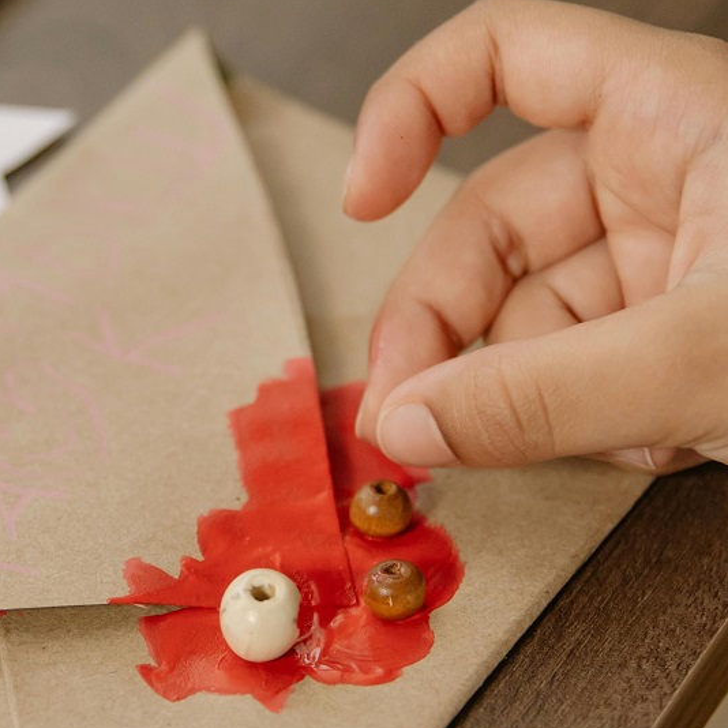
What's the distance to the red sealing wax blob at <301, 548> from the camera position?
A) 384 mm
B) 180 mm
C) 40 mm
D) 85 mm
A) 384 mm
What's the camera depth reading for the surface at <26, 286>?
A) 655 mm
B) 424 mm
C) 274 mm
B) 424 mm
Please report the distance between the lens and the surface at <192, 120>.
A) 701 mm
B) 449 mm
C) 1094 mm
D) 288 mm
B) 449 mm
